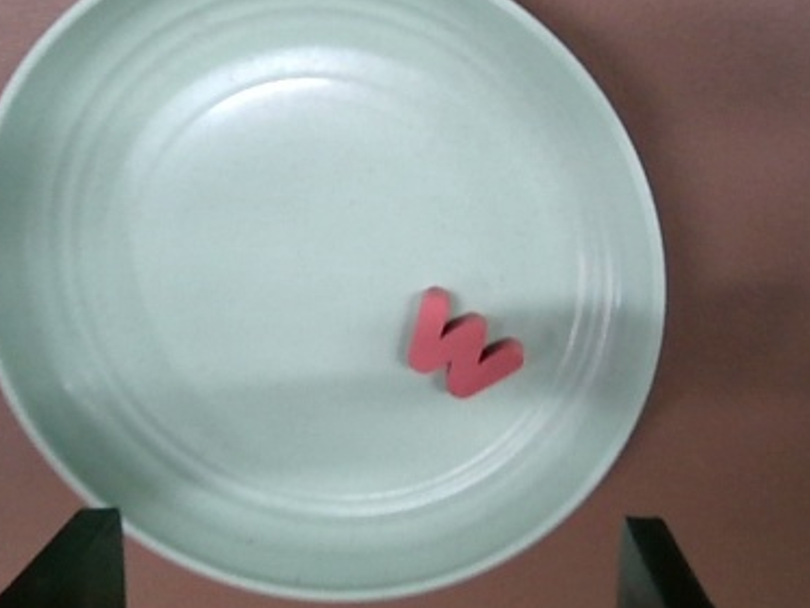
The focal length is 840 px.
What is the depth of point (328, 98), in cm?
24.5
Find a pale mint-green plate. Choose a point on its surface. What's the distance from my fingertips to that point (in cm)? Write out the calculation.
Where the fingertips would meet: at (373, 557), depth ≈ 16.4 cm
Pale mint-green plate: at (285, 131), depth ≈ 24.9 cm
Ahead = object depth − fingertip depth = 24.9 − 16.4 = 8.5 cm
Right of the fingertips ≈ -3.1 cm
Down from the fingertips ≈ -9.4 cm
Straight-line distance = √(ahead² + right² + down²) = √(8.5² + (-3.1)² + (-9.4)²) = 13.0 cm
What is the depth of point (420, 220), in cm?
25.2
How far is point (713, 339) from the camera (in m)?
0.258
